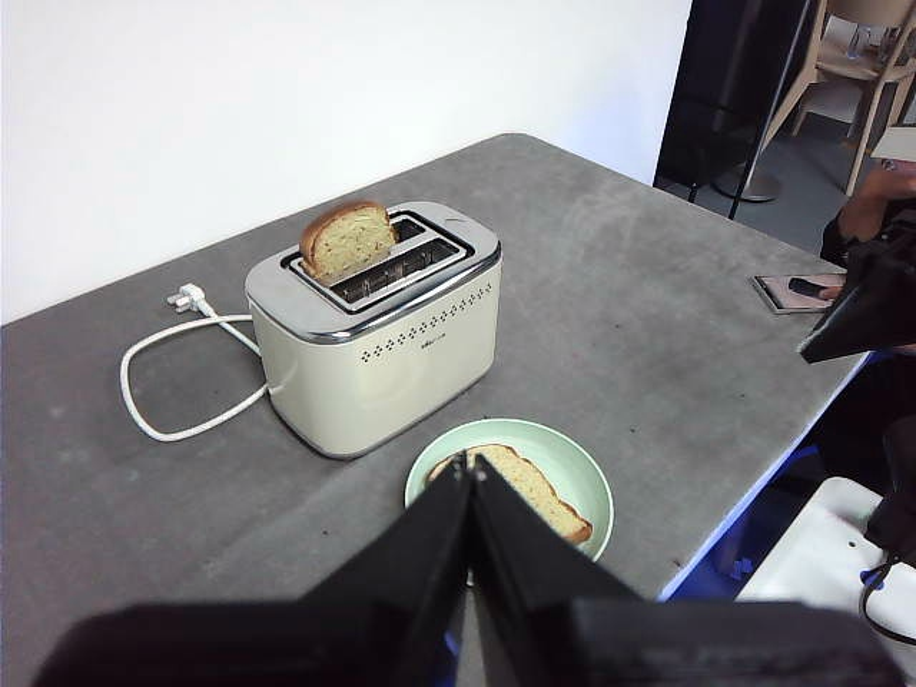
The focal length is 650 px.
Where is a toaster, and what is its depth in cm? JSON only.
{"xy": [367, 351], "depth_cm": 58.0}
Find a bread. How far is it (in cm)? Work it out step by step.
Pixel: (351, 236)
Edges: (303, 259), (388, 219)
Size in pixels = sqrt((388 - 303)^2 + (259 - 219)^2) = 94 px
Physical size: about 9.5 cm
Distance from the camera = focal length * physical size / size in pixels = 650 * 9.5 / 94 = 65.7 cm
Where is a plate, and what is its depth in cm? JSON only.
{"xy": [577, 478], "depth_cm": 65.7}
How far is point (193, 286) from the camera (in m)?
0.851
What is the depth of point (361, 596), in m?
0.079
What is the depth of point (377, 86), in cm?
105.8
